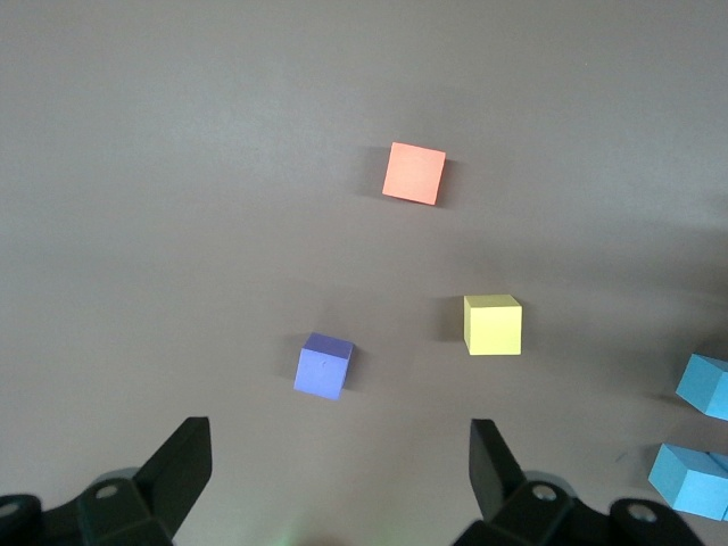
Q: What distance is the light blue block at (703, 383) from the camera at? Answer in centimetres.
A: 54.5
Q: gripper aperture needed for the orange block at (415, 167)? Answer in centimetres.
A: 6.0
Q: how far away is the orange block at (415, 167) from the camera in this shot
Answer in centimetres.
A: 50.5
